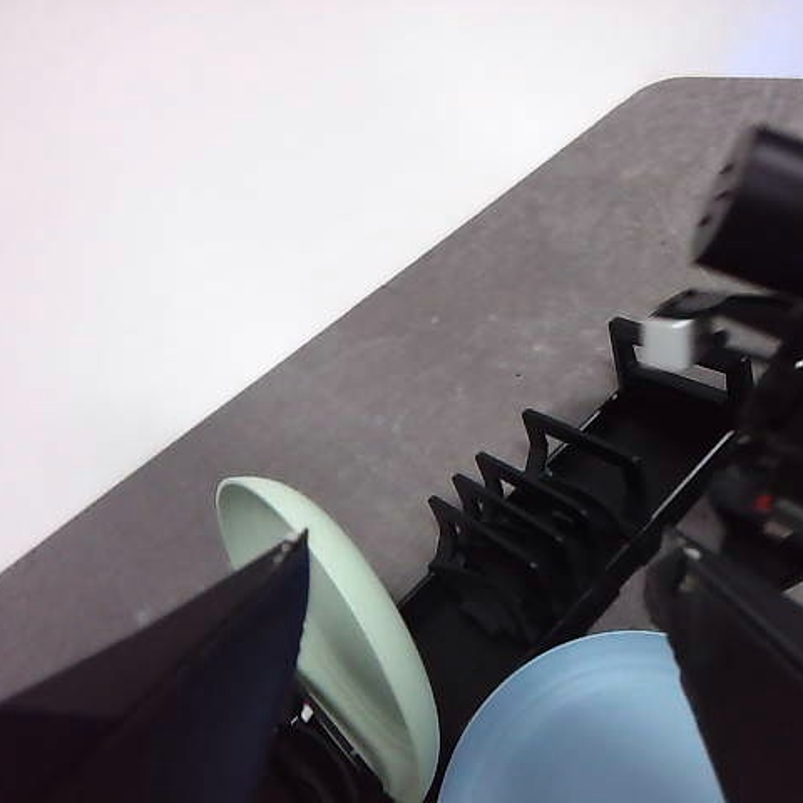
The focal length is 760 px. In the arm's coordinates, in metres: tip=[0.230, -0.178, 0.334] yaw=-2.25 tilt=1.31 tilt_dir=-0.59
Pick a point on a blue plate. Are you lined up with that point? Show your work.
Blue plate: pixel (589, 723)
Spot straight below the gripper: below the image
Gap right in the image ≈ -0.041 m
Gap up in the image ≈ 0.154 m
Image right, in the arm's axes = (cos(yaw), sin(yaw)) = (cos(-2.25), sin(-2.25)) = (-0.628, -0.778)
Image up, in the arm's axes = (-sin(yaw), cos(yaw)) = (0.778, -0.628)
Move = gap right * image right + gap up * image up = -0.041 * (-0.628, -0.778) + 0.154 * (0.778, -0.628) = (0.146, -0.065) m
New position = tip + move = (0.230, -0.178) + (0.146, -0.065) = (0.376, -0.243) m
Length of the move = sqrt(0.146^2 + (-0.065)^2) = 0.160 m
Lined up (within 0.02 m)? 0.160 >= 0.02, so no
